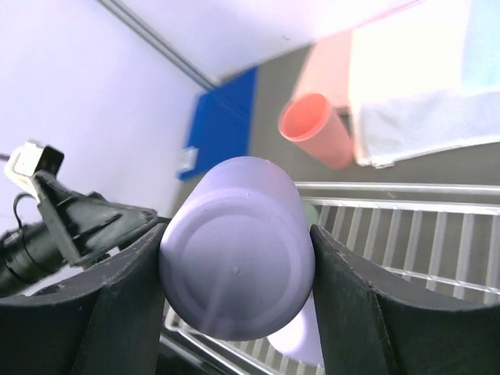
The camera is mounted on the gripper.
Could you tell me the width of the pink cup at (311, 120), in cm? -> 7.5 centimeters
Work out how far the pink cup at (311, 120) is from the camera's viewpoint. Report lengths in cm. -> 51.5 centimeters
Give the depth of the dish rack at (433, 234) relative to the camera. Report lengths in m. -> 0.400 meters
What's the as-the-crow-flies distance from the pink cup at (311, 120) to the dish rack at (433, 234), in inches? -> 9.9 inches
